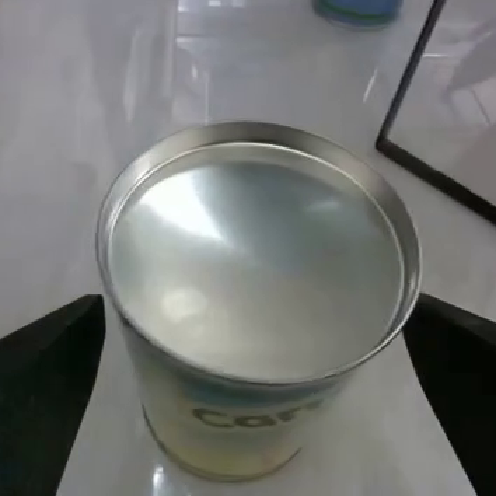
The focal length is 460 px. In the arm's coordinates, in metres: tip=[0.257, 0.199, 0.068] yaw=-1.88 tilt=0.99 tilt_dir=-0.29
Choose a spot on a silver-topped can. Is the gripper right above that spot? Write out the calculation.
Silver-topped can: at (258, 307)
Where the gripper would land: (264, 322)
Gap right in the picture ≈ -0.002 m
Gap up in the picture ≈ -0.002 m
Picture right, in the arm's axes = (cos(yaw), sin(yaw)) = (cos(-1.88), sin(-1.88)) = (-0.304, -0.953)
Picture up, in the arm's axes = (-sin(yaw), cos(yaw)) = (0.953, -0.304)
Move = gap right × picture right + gap up × picture up = -0.002 × (-0.304, -0.953) + (-0.002) × (0.953, -0.304) = (-0.001, 0.003) m
Target = tip + move = (0.257, 0.199) + (-0.001, 0.003) = (0.256, 0.202) m
Distance to move = √((-0.001)² + 0.003²) = 0.003 m
Lined up (within 0.02 m)? 0.003 < 0.02, so yes
